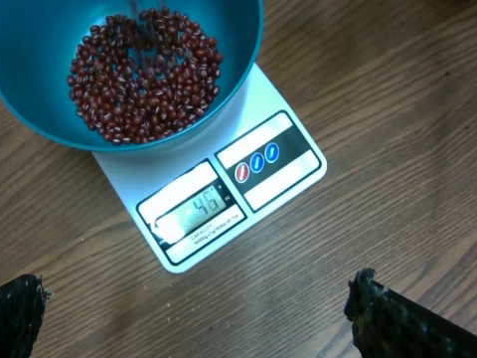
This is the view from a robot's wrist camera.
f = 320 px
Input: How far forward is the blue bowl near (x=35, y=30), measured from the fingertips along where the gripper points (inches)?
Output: 6.9
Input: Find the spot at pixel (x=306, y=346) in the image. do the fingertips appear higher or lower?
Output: Higher
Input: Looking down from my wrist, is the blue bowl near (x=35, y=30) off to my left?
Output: Yes
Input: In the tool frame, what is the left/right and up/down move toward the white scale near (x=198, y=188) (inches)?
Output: left: 0.1, down: 1.7
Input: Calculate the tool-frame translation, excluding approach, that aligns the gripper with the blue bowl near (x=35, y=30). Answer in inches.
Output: left: 4.6, up: 2.7
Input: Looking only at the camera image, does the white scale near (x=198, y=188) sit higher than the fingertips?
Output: Yes
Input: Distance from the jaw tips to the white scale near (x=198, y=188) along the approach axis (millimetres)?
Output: 151
